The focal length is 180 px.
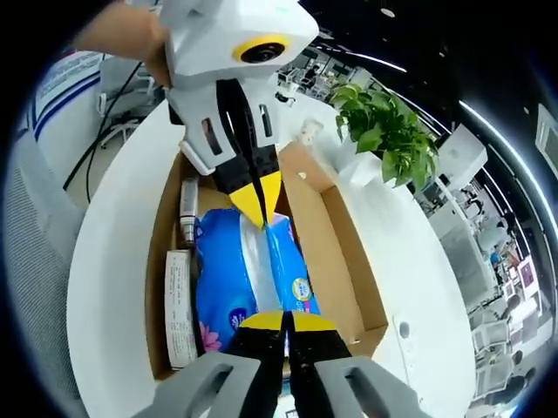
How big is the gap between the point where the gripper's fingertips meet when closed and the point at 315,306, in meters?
0.016

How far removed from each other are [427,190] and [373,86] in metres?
3.945

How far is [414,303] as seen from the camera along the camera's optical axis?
34.9 cm

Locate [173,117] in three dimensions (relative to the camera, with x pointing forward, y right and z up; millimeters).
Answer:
(90, -76, 71)

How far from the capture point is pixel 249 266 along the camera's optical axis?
5.16 inches

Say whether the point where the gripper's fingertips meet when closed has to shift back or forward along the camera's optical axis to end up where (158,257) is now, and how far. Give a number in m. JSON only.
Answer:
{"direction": "forward", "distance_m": 0.022}

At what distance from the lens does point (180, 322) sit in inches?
4.91

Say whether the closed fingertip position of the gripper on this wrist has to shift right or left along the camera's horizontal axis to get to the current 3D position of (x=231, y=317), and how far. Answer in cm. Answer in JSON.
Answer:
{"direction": "left", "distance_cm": 4.9}

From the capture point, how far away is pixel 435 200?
3069 millimetres

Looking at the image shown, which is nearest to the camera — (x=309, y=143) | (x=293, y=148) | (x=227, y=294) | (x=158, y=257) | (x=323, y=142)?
(x=227, y=294)

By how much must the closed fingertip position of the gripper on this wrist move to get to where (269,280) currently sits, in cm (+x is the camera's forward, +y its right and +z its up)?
(0.3, -2.5, 1.3)

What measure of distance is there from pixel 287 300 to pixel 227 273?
0.154 ft

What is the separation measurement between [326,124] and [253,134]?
91.1cm

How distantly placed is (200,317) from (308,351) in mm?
89

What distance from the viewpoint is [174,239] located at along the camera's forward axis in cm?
22.1

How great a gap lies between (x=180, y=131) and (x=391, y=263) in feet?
2.081

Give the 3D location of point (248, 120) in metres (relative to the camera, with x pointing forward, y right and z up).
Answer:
(0.113, -0.028, 0.073)

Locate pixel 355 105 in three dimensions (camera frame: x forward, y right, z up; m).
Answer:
(0.388, 0.177, 0.311)

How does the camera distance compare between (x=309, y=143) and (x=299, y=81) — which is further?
(x=299, y=81)

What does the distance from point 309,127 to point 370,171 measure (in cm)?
23.9

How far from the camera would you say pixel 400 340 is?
272 mm

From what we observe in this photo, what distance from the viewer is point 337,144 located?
729 millimetres

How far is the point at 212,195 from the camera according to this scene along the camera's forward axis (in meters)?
0.298

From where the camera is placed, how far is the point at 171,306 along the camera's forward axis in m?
0.129

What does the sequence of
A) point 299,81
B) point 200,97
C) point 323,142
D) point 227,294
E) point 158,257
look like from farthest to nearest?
point 299,81
point 323,142
point 158,257
point 227,294
point 200,97

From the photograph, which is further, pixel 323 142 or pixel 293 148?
pixel 323 142
